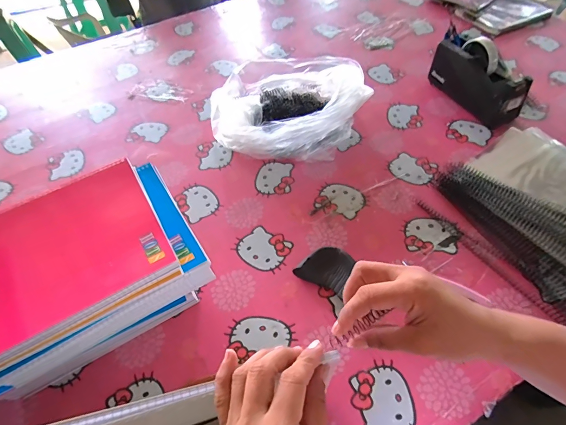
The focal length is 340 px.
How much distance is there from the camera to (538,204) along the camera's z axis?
0.569m

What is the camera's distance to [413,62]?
2.762 feet

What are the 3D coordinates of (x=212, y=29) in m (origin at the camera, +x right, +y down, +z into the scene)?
(-0.207, -0.540, 1.010)

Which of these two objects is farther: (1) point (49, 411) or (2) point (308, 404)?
(1) point (49, 411)

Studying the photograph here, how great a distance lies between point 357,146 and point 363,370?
1.380ft

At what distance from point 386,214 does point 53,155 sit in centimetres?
67.8

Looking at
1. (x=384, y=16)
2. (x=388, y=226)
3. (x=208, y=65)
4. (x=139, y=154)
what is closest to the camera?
(x=388, y=226)

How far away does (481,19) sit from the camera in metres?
0.939

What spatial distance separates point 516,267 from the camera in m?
0.512

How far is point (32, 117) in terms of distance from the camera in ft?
2.607

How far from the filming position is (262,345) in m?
0.472

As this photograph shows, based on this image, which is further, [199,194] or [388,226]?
[199,194]

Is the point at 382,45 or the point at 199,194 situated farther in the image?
the point at 382,45

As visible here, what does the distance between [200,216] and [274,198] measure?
0.135m

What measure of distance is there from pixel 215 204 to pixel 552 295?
539 mm

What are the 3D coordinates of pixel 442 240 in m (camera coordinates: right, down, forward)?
(0.257, 0.045, 0.550)

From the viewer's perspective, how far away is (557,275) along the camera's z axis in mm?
503

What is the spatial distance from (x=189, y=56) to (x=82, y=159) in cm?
41.4

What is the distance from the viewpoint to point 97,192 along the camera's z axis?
0.499 m

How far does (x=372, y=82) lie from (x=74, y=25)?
7.799 ft

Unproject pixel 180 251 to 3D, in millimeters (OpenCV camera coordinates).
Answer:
(-129, 49, 429)

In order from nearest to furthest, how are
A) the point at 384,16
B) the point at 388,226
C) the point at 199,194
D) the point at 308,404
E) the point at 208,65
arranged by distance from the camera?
the point at 308,404
the point at 388,226
the point at 199,194
the point at 208,65
the point at 384,16

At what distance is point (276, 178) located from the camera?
25.42 inches
